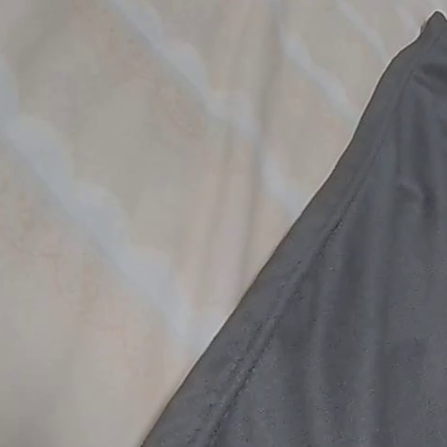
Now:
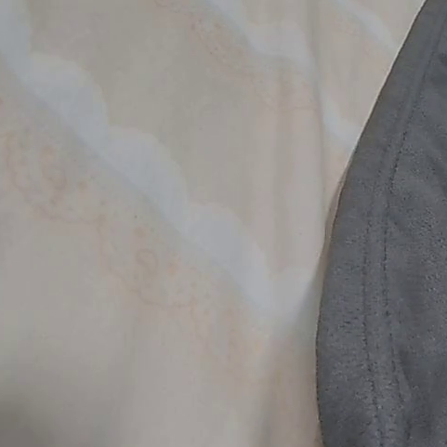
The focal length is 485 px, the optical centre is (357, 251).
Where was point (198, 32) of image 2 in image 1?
[160, 97]
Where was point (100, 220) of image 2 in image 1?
[57, 256]
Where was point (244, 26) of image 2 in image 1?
[203, 92]
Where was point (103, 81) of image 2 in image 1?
[73, 141]
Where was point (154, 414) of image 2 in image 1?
[82, 409]
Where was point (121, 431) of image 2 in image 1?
[54, 419]
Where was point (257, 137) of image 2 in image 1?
[199, 192]
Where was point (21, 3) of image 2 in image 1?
[12, 71]
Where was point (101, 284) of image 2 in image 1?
[52, 306]
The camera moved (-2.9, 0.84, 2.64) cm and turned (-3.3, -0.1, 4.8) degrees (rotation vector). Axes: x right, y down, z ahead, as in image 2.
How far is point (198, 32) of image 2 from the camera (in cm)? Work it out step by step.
Match in image 1: (160, 97)
Lens distortion: too large to triangulate
Depth by eye: about 14.4 cm
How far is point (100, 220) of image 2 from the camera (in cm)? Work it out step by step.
Match in image 1: (57, 256)
Lens distortion: too large to triangulate
Depth by eye: about 10.3 cm
